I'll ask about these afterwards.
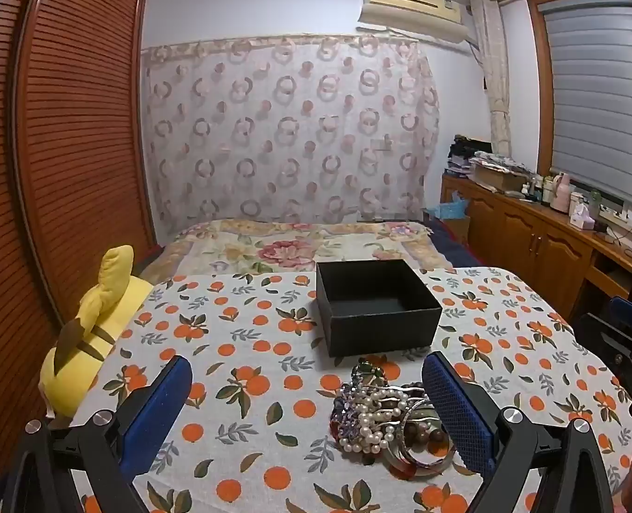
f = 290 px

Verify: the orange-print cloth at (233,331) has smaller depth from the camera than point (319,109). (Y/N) Y
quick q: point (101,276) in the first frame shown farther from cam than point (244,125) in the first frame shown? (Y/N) N
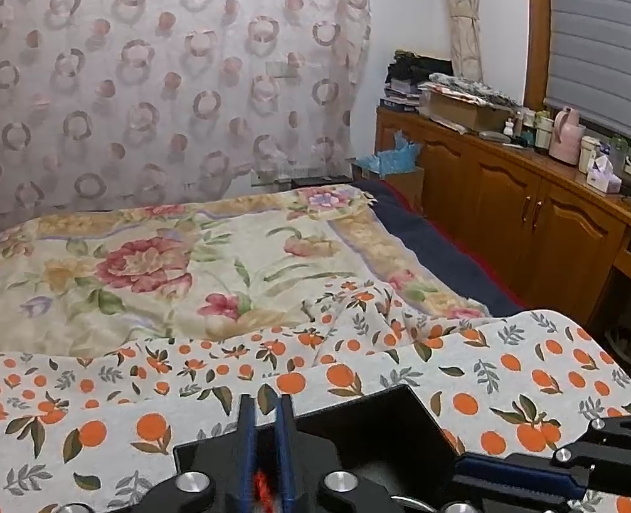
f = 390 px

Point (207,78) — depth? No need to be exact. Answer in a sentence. The z-distance from the camera to point (207,78) is 1.72 m.
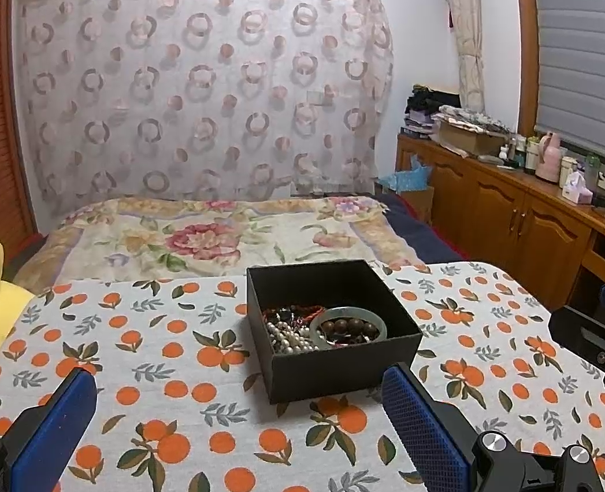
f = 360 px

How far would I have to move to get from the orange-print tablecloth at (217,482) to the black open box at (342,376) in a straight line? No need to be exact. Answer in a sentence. distance from the orange-print tablecloth at (217,482) to the black open box at (342,376) is roughly 0.13 m
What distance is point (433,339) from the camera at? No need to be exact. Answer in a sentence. Relative to the camera, point (433,339) sits at a depth of 0.36 m.
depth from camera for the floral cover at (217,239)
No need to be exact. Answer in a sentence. From the lens, the floral cover at (217,239) is about 1.19 m away.
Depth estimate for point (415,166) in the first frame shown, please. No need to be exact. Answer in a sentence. The scene depth at point (415,166) in the first frame shown is 2.16 m.
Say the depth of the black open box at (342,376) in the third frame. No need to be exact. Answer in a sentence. Relative to the camera, the black open box at (342,376) in the third frame sits at a depth of 0.27 m.
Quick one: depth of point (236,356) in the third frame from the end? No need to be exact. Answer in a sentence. The depth of point (236,356) in the third frame from the end is 0.30 m.
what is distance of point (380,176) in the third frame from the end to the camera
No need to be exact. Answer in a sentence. Seen from the camera, point (380,176) in the third frame from the end lies at a depth of 2.20 m.
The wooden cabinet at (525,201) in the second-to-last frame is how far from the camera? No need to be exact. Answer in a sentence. The image puts the wooden cabinet at (525,201) in the second-to-last frame at a depth of 1.35 m.
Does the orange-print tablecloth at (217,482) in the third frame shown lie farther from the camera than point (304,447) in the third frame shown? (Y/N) N
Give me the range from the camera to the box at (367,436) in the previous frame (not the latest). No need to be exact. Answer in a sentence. The estimated depth of the box at (367,436) in the previous frame (not the latest) from the camera is 0.20 m.
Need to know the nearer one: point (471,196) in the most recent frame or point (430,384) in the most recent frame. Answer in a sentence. Comparing point (471,196) in the most recent frame with point (430,384) in the most recent frame, the nearer to the camera is point (430,384) in the most recent frame.
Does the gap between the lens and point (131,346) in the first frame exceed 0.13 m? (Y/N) Y
